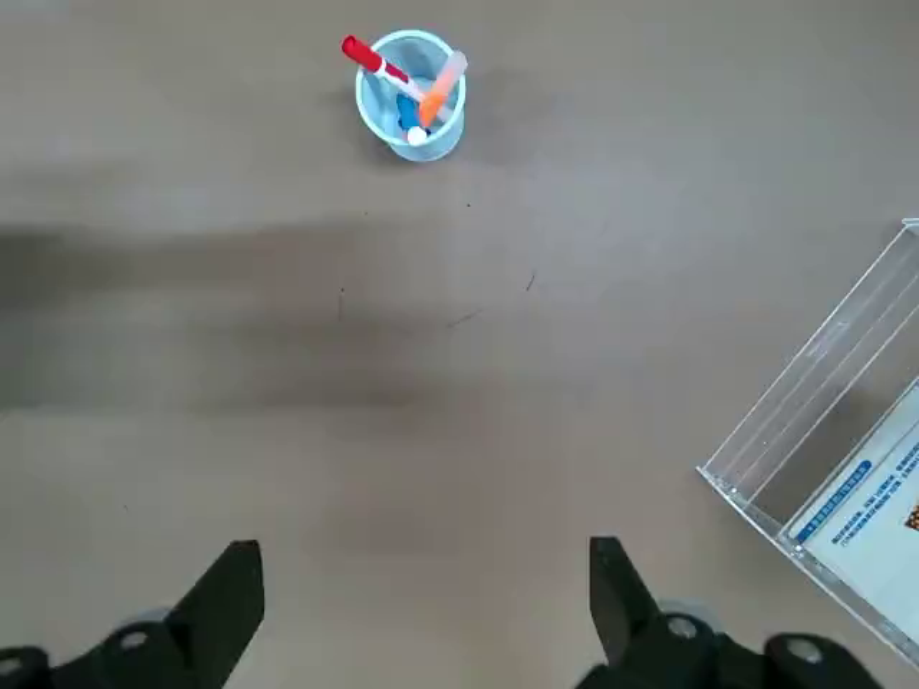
claw alignment to the pen cup at (411, 94) (millimetres; count left and down as positive) = [35, -232]
forward gap from the fingertips along the tool axis to the pen cup at (411, 94) (millimetres) = 344
